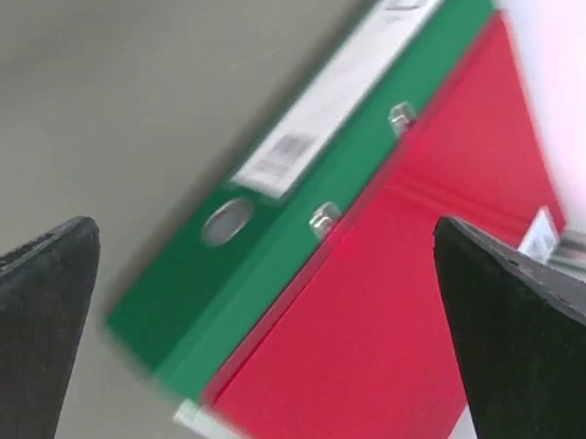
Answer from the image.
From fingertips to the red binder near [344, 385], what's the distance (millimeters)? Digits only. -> 240
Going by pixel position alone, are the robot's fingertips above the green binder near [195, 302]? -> yes
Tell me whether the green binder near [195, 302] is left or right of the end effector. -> left
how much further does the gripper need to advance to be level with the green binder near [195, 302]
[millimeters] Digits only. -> 47
